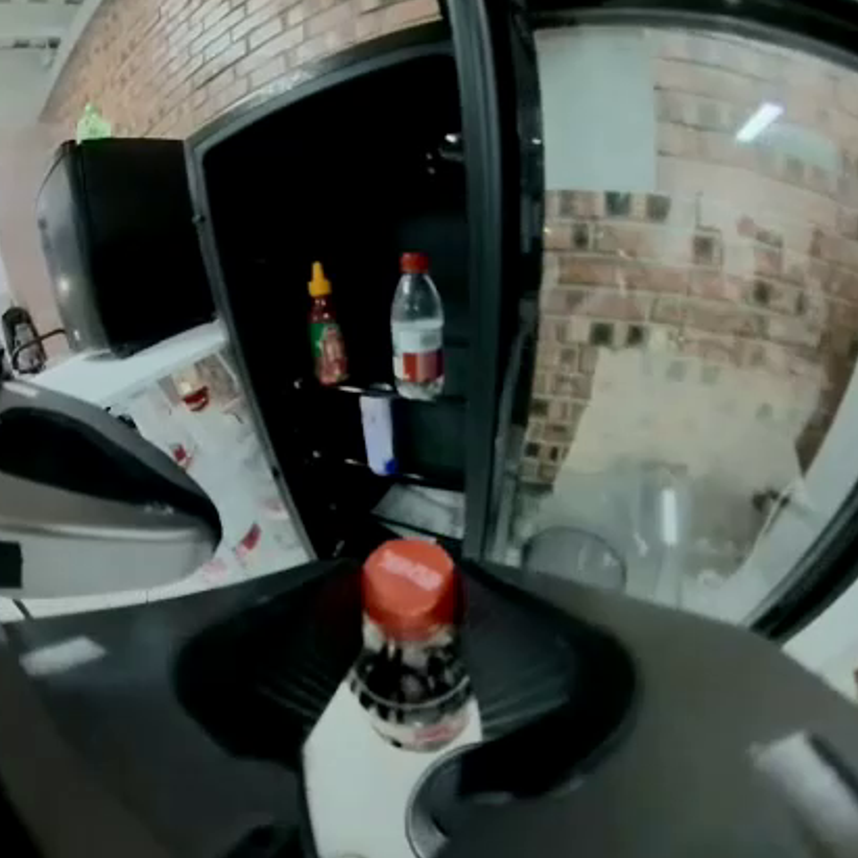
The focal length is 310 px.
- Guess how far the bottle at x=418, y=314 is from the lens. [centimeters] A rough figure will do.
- Depth: 36 centimeters.
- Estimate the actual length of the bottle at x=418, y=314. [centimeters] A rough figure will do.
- I'd put the bottle at x=418, y=314 at 17 centimeters.
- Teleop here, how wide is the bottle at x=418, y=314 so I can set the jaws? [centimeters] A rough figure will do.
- 6 centimeters or so.
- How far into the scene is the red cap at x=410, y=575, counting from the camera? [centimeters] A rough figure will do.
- Roughly 9 centimeters from the viewpoint.
